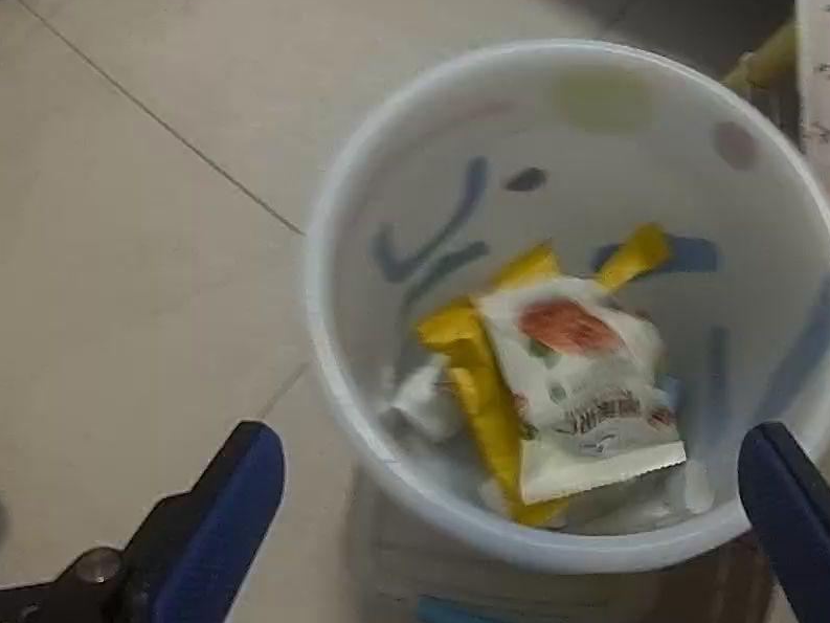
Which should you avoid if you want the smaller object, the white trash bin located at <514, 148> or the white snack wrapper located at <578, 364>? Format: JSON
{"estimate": "the white trash bin"}

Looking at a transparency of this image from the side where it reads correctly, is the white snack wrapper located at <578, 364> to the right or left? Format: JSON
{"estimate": "right"}

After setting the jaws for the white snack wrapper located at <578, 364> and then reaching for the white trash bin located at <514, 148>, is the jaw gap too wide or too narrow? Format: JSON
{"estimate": "too narrow"}

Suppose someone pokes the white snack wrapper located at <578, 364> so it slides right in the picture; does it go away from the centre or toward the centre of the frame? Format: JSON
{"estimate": "away from the centre"}

